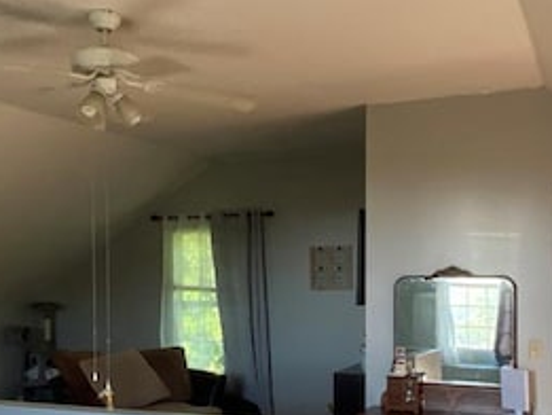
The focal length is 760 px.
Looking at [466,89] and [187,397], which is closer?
[466,89]

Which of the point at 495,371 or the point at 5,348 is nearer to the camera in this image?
the point at 495,371

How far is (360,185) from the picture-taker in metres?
6.41

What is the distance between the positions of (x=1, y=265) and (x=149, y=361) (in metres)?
1.49

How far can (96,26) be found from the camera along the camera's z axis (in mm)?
2888

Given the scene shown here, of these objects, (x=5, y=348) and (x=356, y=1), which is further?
(x=5, y=348)

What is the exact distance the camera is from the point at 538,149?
424 centimetres

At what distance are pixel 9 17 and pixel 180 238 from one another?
13.5 ft

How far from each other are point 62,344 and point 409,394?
4.32 metres

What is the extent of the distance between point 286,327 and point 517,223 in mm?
2777

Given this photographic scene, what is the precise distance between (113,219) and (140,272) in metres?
0.70

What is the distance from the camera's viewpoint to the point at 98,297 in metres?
7.31

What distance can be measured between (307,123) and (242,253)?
70.8 inches

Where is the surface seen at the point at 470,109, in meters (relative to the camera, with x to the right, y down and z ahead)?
(1.10, -0.54, 4.40)

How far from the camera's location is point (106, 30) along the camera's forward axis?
9.60ft

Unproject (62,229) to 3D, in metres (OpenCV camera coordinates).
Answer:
(-1.80, 0.20, 6.36)

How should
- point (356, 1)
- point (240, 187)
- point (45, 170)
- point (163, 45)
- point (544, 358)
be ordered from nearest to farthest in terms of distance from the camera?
point (356, 1)
point (163, 45)
point (544, 358)
point (45, 170)
point (240, 187)

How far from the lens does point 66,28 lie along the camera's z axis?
3.05m

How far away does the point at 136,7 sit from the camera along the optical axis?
2.84 meters

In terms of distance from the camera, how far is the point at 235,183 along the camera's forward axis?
22.2 ft

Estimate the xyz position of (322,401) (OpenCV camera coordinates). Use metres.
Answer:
(0.40, 1.68, 6.42)

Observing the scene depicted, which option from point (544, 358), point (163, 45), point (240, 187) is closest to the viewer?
point (163, 45)

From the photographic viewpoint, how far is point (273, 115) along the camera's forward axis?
4.87 metres
